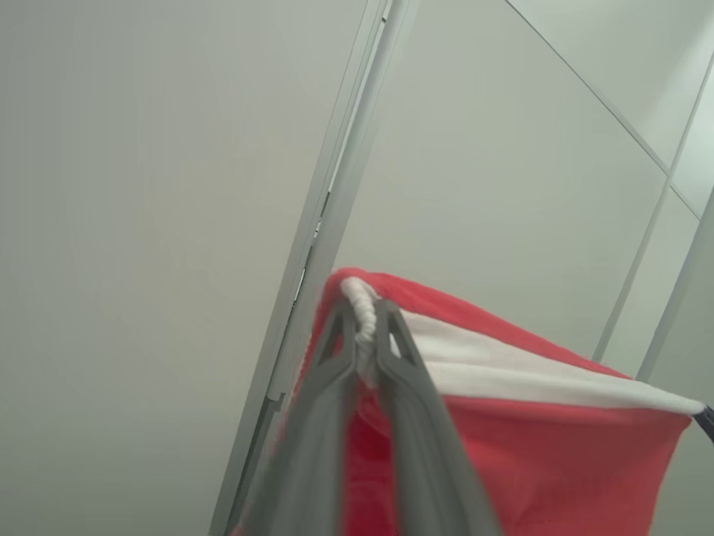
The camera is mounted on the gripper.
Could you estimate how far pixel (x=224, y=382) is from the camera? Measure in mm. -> The camera is 532 mm from pixel (x=224, y=382).
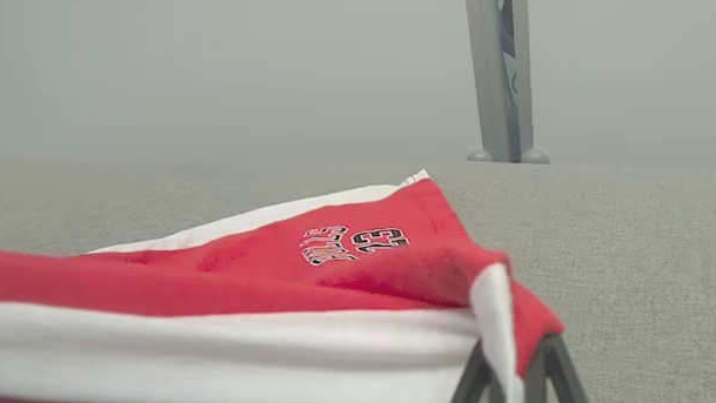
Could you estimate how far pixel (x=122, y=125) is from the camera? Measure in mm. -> The camera is 1003 mm from pixel (x=122, y=125).
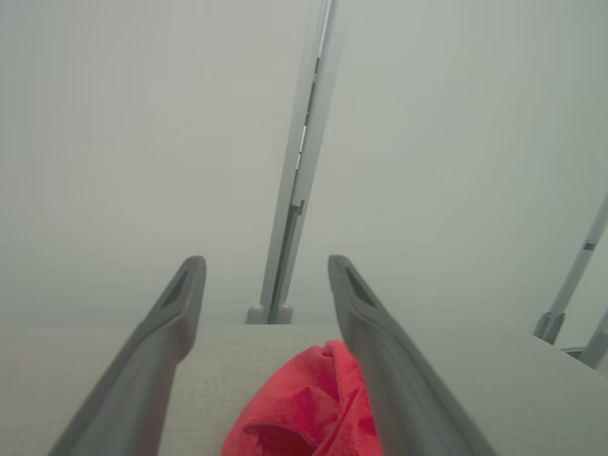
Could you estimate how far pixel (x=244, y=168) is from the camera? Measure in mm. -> The camera is 620 mm from pixel (x=244, y=168).
